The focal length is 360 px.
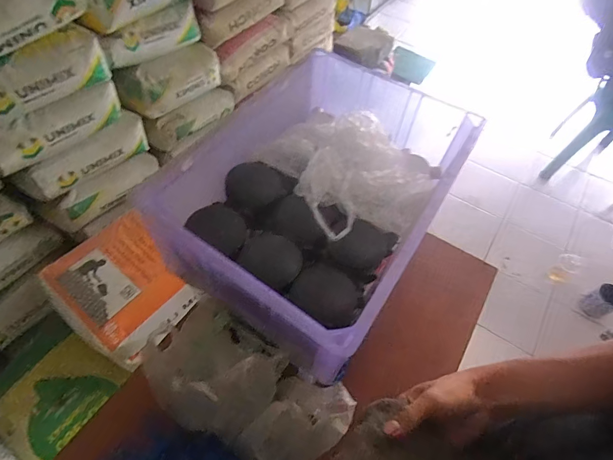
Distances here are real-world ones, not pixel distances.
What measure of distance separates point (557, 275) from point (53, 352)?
6.327 ft

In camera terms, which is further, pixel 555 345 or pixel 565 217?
pixel 565 217

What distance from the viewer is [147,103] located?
109.2cm

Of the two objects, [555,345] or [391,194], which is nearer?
[391,194]

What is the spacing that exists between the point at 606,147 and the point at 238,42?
1761 millimetres

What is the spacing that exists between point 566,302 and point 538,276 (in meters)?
0.145

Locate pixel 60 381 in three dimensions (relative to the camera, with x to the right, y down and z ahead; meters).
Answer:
(-0.715, 0.441, 1.040)

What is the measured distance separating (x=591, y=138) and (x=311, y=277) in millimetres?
1846

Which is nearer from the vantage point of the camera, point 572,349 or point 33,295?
point 33,295

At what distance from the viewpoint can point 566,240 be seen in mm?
1663

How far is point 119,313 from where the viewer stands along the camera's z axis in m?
0.905

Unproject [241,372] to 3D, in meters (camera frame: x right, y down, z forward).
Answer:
(-0.080, 0.175, 0.441)

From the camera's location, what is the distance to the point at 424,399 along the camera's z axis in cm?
37.4

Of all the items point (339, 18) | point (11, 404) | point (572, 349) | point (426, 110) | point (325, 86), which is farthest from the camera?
point (339, 18)

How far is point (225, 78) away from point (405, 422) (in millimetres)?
1278

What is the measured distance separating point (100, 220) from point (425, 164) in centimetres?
99.3

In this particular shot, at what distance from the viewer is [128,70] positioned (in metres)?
1.005

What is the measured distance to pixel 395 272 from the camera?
1.295 feet

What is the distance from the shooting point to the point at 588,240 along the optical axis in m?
1.655

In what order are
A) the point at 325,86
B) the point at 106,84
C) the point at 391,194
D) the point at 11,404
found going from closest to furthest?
the point at 391,194
the point at 325,86
the point at 106,84
the point at 11,404

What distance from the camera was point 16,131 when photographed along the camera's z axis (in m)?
0.802

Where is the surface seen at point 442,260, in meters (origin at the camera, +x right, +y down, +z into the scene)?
(0.293, 0.065, 0.769)

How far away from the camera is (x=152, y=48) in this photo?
1033 millimetres
